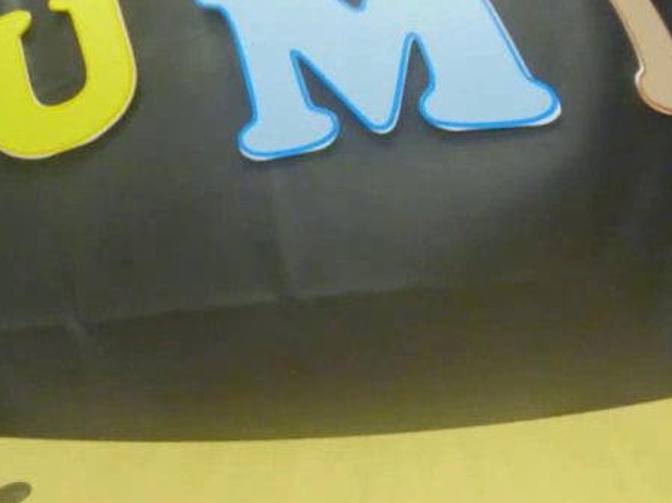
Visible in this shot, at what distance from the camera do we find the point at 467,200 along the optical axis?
0.50 meters

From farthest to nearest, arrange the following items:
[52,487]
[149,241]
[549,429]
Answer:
[149,241] > [549,429] > [52,487]

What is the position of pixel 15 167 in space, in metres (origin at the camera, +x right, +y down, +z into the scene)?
(-0.429, -0.161, 0.560)

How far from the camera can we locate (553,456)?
17.34 inches

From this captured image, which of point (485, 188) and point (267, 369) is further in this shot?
point (267, 369)

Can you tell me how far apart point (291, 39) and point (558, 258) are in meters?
0.39

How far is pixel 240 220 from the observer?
54.5 centimetres

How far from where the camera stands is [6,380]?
1.960ft

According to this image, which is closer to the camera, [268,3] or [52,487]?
[52,487]

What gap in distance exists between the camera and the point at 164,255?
0.56 m

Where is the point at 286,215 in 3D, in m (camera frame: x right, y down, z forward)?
(-0.053, -0.047, 0.538)

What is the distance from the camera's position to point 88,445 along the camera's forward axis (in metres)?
0.52

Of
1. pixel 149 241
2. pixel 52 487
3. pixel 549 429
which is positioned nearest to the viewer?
pixel 52 487

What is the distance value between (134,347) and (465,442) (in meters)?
0.44

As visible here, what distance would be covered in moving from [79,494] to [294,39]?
639 mm

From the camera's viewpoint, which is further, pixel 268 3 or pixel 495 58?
pixel 268 3

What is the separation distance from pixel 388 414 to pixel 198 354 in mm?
252

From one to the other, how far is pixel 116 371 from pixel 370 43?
1.888ft

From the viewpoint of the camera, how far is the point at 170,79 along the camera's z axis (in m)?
0.54

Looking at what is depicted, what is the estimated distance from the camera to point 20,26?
53.3 centimetres

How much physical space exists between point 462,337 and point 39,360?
0.59 metres

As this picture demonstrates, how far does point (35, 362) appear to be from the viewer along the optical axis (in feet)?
1.93

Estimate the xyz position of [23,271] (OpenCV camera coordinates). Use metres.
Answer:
(-0.435, 0.015, 0.574)
